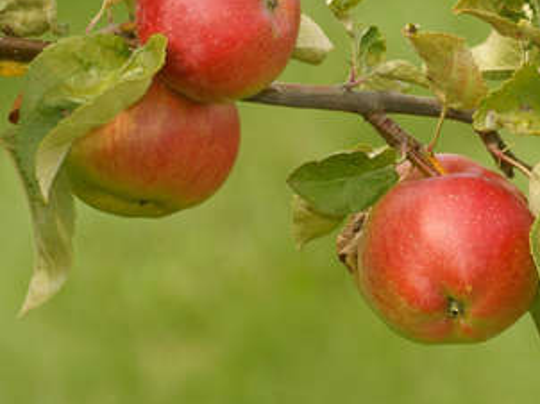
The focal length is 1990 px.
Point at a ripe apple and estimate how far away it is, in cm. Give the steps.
Pixel: (447, 258)
Endpoints: (347, 261), (530, 256)
Apparent size = √((530 - 347)² + (261 - 256)²) = 183 px
Actual size ≈ 7.9 cm
Depth = focal length · actual size / apparent size = 1990 · 7.9 / 183 = 85.9 cm
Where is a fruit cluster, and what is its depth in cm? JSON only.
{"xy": [194, 79], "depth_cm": 76.5}
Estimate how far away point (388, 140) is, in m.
0.85
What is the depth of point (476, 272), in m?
0.85
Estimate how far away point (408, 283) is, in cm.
85.8
